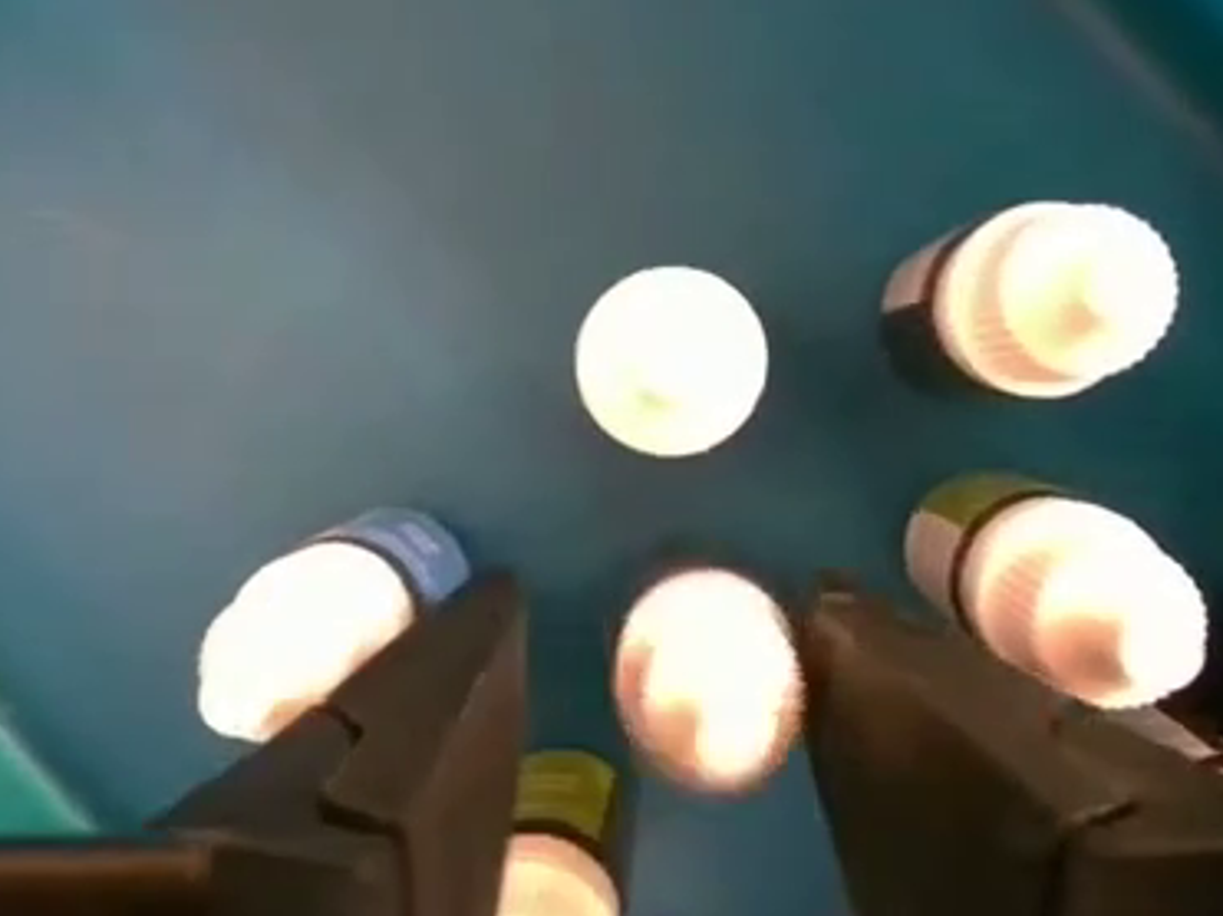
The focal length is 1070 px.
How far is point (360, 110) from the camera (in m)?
0.137
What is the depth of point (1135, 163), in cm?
12.6
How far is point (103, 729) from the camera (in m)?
0.146
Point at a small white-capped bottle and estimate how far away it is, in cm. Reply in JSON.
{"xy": [1030, 304], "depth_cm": 9.0}
